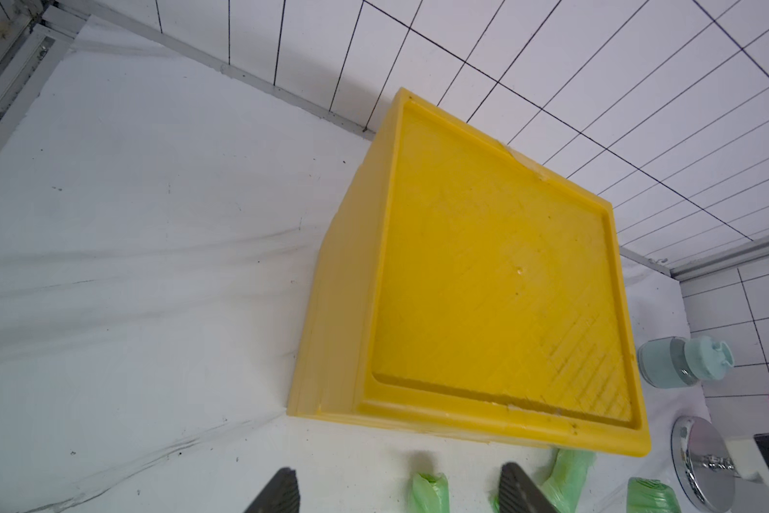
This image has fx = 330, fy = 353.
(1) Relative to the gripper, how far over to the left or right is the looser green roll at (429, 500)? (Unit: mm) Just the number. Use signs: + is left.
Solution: -38
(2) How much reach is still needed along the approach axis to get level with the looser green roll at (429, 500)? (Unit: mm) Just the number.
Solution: 143
